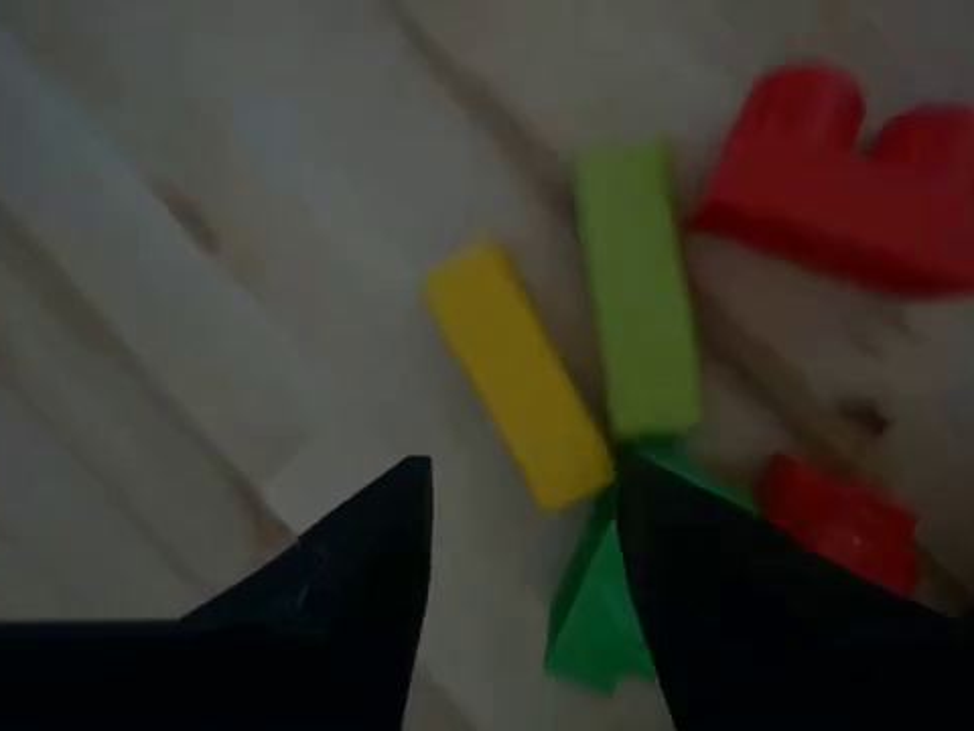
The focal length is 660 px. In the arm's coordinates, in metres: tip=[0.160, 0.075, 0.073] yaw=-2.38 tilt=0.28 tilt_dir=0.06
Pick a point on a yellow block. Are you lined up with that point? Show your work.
Yellow block: pixel (518, 376)
Spot straight below the gripper: (561, 393)
Gap right in the picture: about -0.011 m
Gap up in the picture: about 0.004 m
Picture right, in the arm's axes = (cos(yaw), sin(yaw)) = (cos(-2.38), sin(-2.38)) = (-0.724, -0.690)
Picture up, in the arm's axes = (-sin(yaw), cos(yaw)) = (0.690, -0.724)
Move = gap right * picture right + gap up * picture up = -0.011 * (-0.724, -0.690) + 0.004 * (0.690, -0.724) = (0.011, 0.005) m
Target = tip + move = (0.160, 0.075) + (0.011, 0.005) = (0.171, 0.080) m
Distance to move = sqrt(0.011^2 + 0.005^2) = 0.012 m
Lined up (within 0.02 m)? 0.012 < 0.02, so yes
